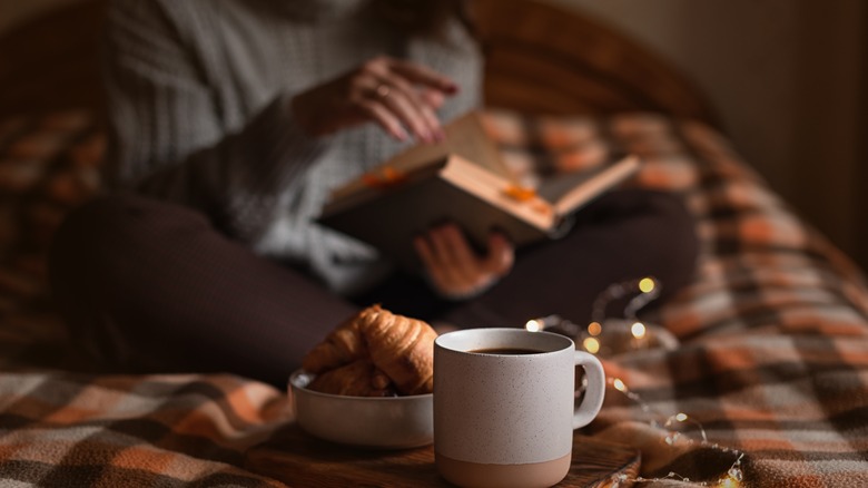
Along the camera's viewing axis, the white ceramic bowl is 93.5cm out.
The open book seen at (461, 195) lies at a distance from the white ceramic bowl seen at (363, 417) of about 30.1cm.
The dark leggings is at a depth of 121.1cm.
